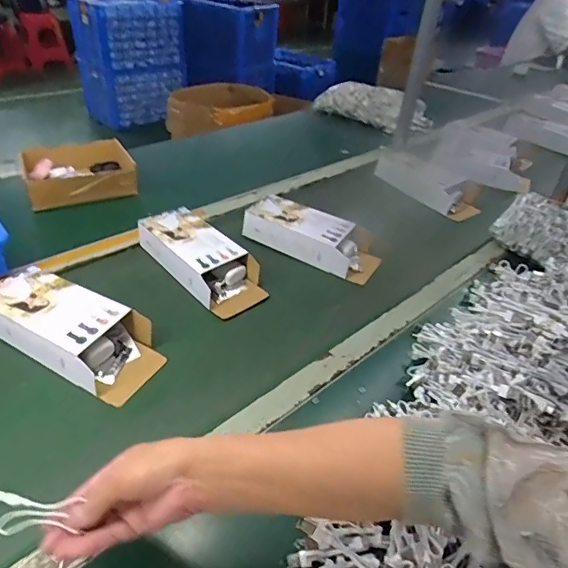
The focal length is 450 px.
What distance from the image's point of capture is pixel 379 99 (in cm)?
139.0

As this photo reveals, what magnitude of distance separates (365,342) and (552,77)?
6.702 ft

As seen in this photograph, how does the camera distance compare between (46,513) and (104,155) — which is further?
(104,155)

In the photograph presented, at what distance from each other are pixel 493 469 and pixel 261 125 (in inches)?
46.60

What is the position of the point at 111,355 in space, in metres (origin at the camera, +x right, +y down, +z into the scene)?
(-0.229, 0.096, 0.604)

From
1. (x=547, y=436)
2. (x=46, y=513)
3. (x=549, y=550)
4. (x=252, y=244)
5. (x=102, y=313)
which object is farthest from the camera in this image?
(x=252, y=244)

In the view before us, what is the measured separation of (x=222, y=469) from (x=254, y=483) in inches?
1.05

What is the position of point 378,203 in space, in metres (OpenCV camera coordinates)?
(0.222, -0.190, 1.069)

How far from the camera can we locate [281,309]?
0.86 m

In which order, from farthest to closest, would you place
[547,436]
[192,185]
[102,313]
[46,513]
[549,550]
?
[192,185] > [102,313] > [547,436] > [46,513] > [549,550]

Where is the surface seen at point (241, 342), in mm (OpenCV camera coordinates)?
(-83, 113, 877)

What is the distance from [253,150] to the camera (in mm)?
1311

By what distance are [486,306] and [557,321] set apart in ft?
0.30

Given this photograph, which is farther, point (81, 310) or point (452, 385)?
point (81, 310)

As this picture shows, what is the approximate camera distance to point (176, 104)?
7.860 ft

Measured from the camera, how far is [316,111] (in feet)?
5.01

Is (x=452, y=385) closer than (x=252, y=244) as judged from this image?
Yes

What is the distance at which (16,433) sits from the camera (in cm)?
55.9

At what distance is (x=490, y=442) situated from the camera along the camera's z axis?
12.77 inches

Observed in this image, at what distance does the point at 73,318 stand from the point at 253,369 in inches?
14.97

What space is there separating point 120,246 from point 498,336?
0.62 meters

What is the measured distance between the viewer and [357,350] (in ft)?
2.15

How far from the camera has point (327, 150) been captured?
4.760 ft
